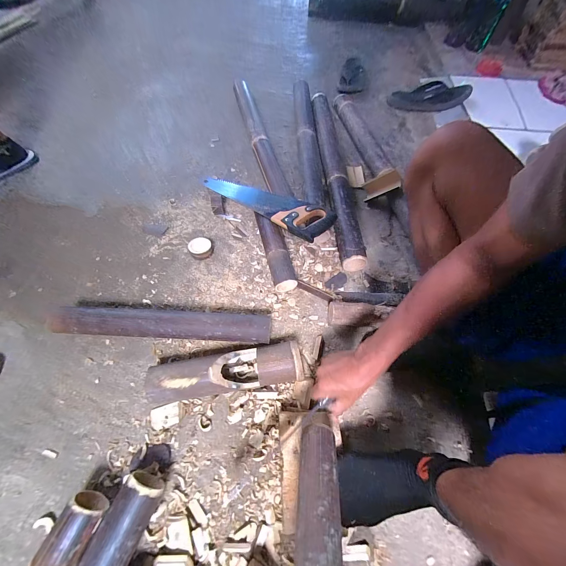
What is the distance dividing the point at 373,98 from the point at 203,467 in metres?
1.350

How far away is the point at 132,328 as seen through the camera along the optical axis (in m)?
0.540

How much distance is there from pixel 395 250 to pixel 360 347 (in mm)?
391

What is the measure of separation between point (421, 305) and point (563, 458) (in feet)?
0.694

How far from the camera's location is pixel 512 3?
40.64 inches

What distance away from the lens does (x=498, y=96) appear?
0.989 m

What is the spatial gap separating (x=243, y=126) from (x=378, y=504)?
43.32 inches

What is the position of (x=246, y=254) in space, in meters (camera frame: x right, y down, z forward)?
(-0.102, -0.081, 0.708)

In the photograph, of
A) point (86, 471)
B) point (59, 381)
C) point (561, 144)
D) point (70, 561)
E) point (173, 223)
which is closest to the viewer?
point (561, 144)

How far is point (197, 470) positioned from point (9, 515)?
309mm

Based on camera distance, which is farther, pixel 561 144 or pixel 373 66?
pixel 373 66

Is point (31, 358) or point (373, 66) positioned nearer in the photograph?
point (31, 358)

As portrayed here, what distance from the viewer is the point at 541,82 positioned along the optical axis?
98.5cm

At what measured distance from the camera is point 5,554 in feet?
1.331

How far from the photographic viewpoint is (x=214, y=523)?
0.434 metres

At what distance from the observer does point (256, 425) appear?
0.507 m

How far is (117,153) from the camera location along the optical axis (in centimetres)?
89.0

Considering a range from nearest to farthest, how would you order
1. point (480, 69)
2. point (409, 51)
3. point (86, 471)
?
point (86, 471)
point (480, 69)
point (409, 51)

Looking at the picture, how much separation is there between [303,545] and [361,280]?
0.519 metres

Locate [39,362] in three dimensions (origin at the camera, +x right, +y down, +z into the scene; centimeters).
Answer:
(-53.0, 17.3, 54.9)

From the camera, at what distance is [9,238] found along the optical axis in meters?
0.706

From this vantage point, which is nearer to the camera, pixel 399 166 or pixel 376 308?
pixel 376 308

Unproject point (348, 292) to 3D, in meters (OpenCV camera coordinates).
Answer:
(0.167, 0.024, 0.643)
